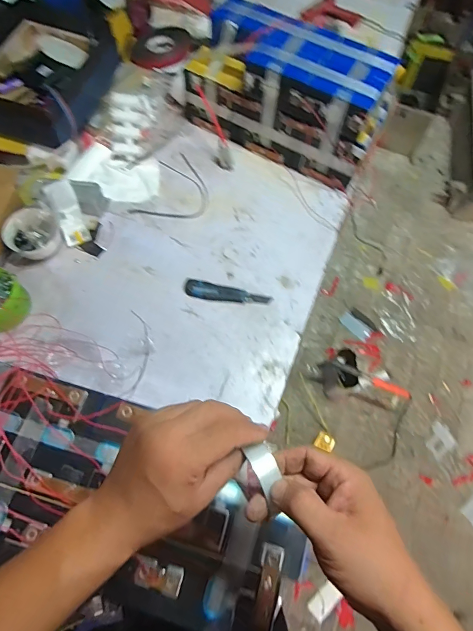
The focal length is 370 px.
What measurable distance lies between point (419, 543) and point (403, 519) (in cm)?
9.3

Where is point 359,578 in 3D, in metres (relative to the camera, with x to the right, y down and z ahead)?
(0.085, 0.182, 0.257)

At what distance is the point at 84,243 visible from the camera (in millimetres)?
869

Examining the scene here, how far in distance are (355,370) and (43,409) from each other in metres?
1.052

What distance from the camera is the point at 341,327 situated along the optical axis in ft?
5.214

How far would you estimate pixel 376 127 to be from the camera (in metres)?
0.831

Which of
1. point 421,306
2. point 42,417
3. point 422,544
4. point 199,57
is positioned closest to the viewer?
point 42,417

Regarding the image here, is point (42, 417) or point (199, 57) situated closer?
point (42, 417)

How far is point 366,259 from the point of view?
172.5 centimetres

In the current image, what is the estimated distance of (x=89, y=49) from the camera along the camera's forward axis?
0.920 meters

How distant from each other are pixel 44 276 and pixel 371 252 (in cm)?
140.0

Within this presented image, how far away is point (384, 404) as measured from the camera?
1451 millimetres

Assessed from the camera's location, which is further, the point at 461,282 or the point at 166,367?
the point at 461,282

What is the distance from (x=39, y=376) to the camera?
1.782 ft

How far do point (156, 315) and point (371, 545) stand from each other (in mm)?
637

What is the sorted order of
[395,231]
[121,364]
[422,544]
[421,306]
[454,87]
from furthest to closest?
[454,87]
[395,231]
[421,306]
[422,544]
[121,364]

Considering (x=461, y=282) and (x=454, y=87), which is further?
(x=454, y=87)

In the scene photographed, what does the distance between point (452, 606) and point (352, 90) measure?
1.557m

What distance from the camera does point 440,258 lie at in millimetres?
1719

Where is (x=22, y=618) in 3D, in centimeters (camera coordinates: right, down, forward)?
(-15.6, 22.0, 26.9)

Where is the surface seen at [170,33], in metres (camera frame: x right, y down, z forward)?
(-0.199, -0.854, 1.119)

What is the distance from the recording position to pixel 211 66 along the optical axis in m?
0.891

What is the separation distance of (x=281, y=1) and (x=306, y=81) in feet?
2.354
